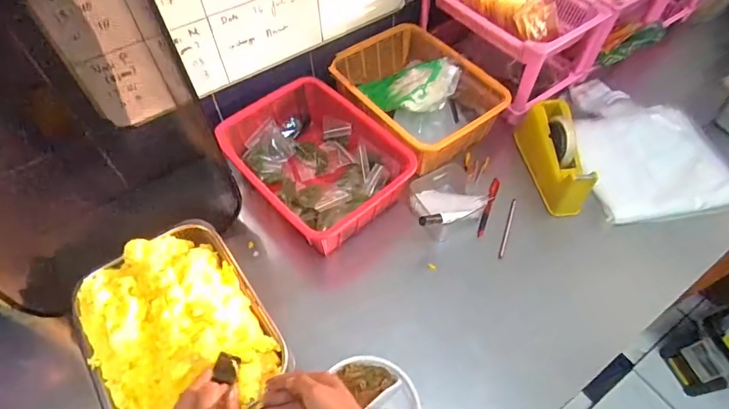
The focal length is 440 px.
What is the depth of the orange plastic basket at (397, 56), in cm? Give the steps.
Endpoints: (370, 37), (474, 143)
Actual size ≈ 28.4 cm
Apparent size = √((474 − 370)² + (143 − 37)²) = 148 px
Depth = focal length × actual size ÷ apparent size = 440 × 28.4 ÷ 148 = 84.4 cm
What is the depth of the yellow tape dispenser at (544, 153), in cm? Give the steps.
Endpoints: (535, 103), (579, 213)
Actual size ≈ 21.0 cm
Apparent size = √((579 − 535)² + (213 − 103)²) = 118 px
Depth = focal length × actual size ÷ apparent size = 440 × 21.0 ÷ 118 = 78.3 cm
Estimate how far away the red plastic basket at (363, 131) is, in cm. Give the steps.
Endpoints: (262, 96), (380, 214)
Actual size ≈ 29.2 cm
Apparent size = √((380 − 262)² + (214 − 96)²) = 167 px
Depth = focal length × actual size ÷ apparent size = 440 × 29.2 ÷ 167 = 76.9 cm
